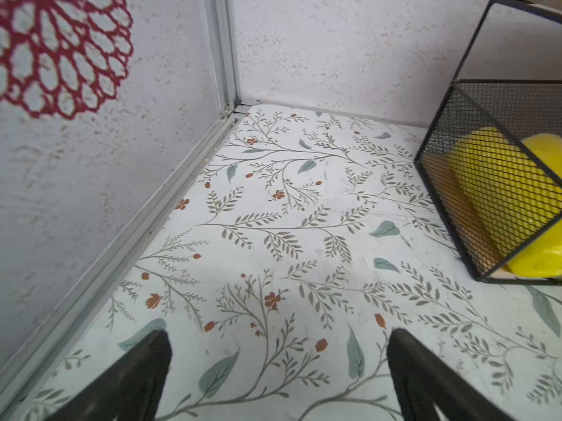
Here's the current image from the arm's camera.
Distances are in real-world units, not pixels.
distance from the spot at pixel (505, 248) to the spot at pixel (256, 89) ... 41.1 centimetres
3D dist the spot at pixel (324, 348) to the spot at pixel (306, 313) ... 2.5 centimetres
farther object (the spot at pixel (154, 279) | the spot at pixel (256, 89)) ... the spot at pixel (256, 89)
